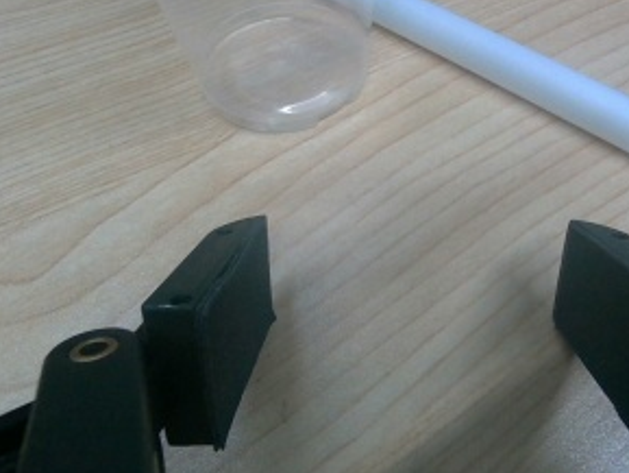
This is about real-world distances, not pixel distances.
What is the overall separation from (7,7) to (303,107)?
0.367ft

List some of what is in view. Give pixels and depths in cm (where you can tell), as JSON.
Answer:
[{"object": "clear plastic cup", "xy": [264, 49]}, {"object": "long white tube", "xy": [610, 112], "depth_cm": 11.7}]

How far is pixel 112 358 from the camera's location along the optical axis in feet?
0.209

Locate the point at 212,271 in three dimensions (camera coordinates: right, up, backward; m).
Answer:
(-0.015, -0.005, -0.073)

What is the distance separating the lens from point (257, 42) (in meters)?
0.107

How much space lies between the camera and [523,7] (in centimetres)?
14.9

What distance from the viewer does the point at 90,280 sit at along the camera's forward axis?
0.379 ft

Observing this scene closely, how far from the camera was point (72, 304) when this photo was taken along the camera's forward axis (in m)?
0.113

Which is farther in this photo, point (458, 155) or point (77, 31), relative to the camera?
point (77, 31)

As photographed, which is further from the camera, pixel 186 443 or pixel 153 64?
pixel 153 64

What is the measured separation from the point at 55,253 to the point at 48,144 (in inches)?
1.37

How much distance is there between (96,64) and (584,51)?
5.88 inches

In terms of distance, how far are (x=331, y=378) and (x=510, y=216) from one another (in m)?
0.058

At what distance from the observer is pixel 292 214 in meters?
0.119

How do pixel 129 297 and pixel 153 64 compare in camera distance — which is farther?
pixel 153 64

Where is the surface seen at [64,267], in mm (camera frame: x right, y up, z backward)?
(-58, -7, -118)

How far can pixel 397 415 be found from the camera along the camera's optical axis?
9.4 centimetres

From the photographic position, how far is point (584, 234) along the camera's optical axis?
77mm
